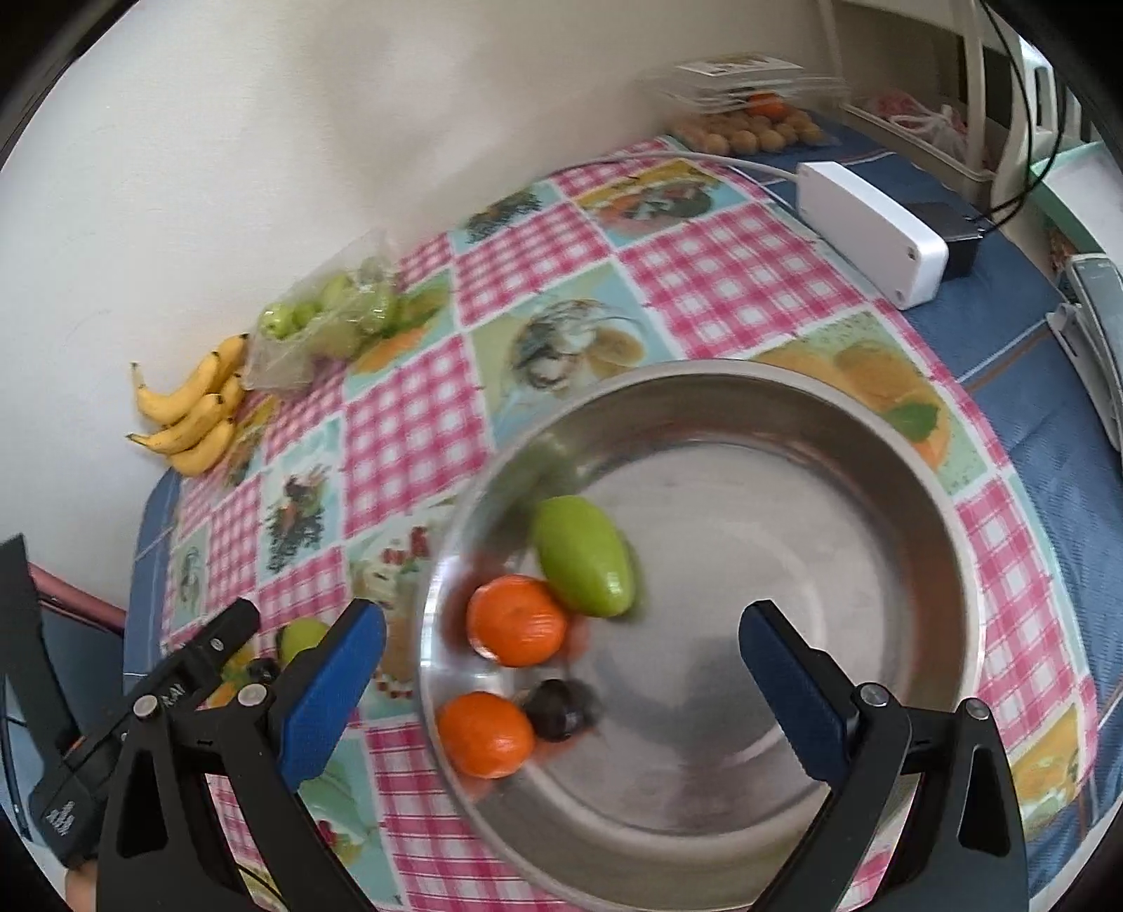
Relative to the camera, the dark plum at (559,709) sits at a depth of 157 mm.
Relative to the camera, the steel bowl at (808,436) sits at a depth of 166 mm.
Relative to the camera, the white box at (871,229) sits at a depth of 169 mm.
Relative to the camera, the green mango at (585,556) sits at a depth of 166 mm.
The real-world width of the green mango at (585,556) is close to 36 mm.
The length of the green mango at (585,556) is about 58 mm.
